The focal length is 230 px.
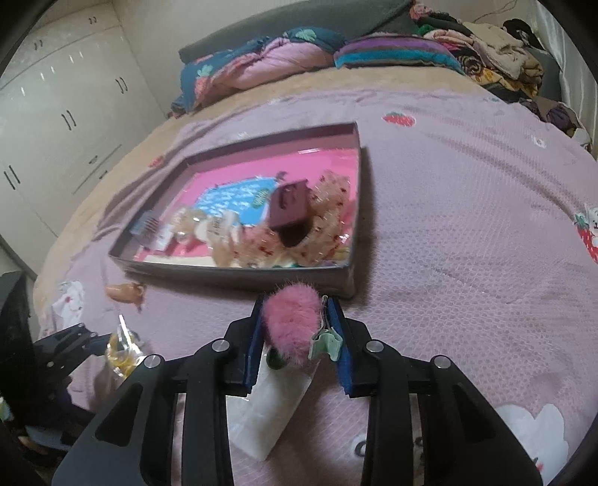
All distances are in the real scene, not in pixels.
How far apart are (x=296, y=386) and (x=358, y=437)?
0.050 m

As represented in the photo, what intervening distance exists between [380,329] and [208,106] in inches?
55.62

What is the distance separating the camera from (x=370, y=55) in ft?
2.416

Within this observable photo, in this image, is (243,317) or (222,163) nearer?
(243,317)

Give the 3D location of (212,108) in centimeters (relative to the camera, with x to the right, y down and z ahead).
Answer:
(-44.9, -72.7, 99.8)

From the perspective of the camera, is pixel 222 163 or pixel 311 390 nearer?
pixel 311 390

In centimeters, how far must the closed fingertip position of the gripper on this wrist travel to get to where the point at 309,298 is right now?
2.4

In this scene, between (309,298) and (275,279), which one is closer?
(309,298)

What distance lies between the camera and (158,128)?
129.3cm

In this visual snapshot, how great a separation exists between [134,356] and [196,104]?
1.394 meters

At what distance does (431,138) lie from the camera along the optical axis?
0.255 metres

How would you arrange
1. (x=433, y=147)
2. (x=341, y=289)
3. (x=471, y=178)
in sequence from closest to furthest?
(x=341, y=289)
(x=471, y=178)
(x=433, y=147)

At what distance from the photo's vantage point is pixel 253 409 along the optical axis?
0.109 m

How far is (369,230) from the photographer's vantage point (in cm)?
18.9

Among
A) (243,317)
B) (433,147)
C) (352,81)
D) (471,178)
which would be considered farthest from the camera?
(352,81)

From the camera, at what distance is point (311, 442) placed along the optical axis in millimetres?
97

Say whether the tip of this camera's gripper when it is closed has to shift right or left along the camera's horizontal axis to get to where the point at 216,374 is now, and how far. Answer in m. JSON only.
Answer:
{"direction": "left", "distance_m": 0.028}

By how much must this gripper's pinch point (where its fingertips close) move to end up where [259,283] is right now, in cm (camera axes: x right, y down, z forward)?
(-2.8, -0.9, 3.3)

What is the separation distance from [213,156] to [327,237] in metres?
0.294

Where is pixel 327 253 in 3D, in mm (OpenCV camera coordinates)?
(21, 5, 155)

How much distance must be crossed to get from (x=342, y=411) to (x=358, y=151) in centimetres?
23.6

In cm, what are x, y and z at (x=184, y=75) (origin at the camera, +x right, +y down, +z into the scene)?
(-68.9, -104.7, 99.4)

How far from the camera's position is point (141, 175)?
1.466 ft

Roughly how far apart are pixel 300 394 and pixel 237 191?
9.62 inches

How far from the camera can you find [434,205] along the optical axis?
0.603 feet

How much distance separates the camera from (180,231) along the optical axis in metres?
0.234

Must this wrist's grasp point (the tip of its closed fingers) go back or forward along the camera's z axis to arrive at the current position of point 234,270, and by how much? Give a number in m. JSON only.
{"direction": "forward", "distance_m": 0.025}
